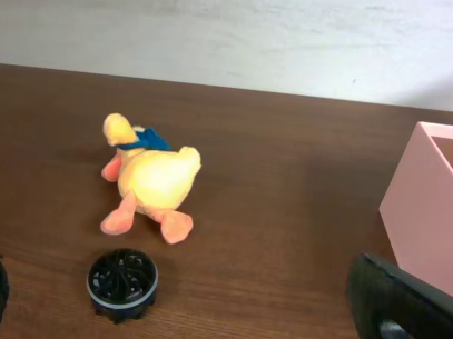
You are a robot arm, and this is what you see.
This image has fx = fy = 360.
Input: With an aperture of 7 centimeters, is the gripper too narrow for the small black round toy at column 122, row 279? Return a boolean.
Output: false
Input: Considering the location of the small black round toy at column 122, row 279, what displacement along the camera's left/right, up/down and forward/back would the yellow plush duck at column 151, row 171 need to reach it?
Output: left 1.6 centimeters; down 7.3 centimeters; back 6.4 centimeters
